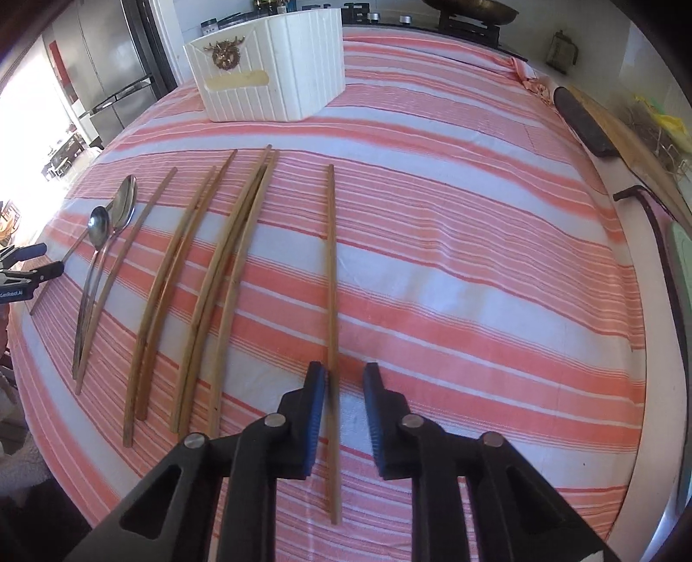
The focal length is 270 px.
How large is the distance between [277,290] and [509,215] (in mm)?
174

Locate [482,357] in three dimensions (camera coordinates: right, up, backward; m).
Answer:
(0.075, -0.031, -0.125)

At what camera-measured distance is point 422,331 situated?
13.4 cm

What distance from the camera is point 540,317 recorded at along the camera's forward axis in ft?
0.428

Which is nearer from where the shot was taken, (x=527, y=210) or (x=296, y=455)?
(x=296, y=455)

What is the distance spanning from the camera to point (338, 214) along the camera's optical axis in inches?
6.68

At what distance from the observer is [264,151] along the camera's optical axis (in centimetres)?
20.5

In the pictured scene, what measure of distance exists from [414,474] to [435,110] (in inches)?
12.77

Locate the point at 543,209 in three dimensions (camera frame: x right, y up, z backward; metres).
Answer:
(0.168, 0.075, -0.165)

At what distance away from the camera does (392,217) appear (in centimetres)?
16.7

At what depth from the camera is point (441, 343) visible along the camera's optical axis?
0.130 meters

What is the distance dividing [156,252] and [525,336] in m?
0.261

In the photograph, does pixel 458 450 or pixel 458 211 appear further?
pixel 458 211

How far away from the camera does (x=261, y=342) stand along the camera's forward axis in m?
0.136

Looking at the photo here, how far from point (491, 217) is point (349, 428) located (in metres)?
0.167

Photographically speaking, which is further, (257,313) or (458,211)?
(458,211)

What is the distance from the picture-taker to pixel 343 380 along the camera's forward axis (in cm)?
12.6
